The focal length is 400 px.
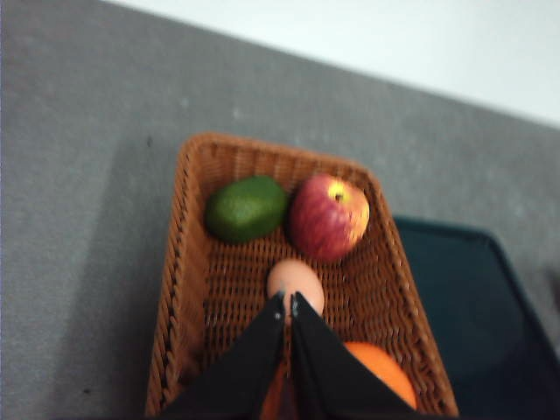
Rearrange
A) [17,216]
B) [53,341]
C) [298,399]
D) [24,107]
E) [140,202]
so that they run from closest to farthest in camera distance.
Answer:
[298,399]
[53,341]
[17,216]
[140,202]
[24,107]

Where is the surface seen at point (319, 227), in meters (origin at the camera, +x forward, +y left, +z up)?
(0.335, -0.024, -0.015)

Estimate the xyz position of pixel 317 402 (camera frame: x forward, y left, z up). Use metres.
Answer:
(0.074, -0.005, -0.036)

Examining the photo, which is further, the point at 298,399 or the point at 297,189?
the point at 297,189

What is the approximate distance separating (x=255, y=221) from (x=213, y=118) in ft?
0.670

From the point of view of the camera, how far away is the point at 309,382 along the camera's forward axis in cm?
8.1

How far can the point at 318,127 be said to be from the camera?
0.544m

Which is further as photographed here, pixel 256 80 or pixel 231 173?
pixel 256 80

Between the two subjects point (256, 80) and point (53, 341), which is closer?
point (53, 341)

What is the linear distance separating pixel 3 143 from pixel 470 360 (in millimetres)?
476

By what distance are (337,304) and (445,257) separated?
0.564ft

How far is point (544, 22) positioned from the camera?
0.655 m

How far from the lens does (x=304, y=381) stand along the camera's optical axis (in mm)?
87

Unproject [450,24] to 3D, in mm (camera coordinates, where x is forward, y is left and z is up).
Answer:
(645, -256, 298)

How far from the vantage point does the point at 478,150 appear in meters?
0.652

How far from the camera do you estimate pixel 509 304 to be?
44.2 centimetres

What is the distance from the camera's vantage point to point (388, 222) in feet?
1.220

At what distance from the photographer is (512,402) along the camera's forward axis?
0.362 m

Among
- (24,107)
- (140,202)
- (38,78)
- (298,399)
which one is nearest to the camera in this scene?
(298,399)

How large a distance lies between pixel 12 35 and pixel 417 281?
53.8cm

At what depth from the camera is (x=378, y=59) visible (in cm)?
68.5

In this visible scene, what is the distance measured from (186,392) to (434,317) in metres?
0.367
